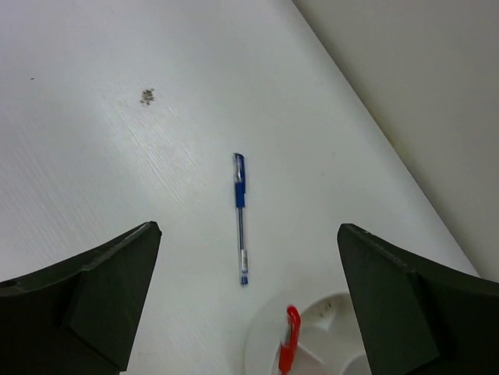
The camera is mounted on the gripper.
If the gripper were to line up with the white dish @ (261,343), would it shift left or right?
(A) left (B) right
B
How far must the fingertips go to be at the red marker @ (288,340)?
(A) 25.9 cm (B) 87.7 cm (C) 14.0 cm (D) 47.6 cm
C
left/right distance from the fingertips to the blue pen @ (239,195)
left 0.9 cm
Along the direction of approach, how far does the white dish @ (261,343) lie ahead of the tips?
0.6 cm
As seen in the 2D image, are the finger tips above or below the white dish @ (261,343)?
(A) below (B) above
B
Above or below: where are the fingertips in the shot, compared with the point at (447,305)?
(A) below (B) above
B
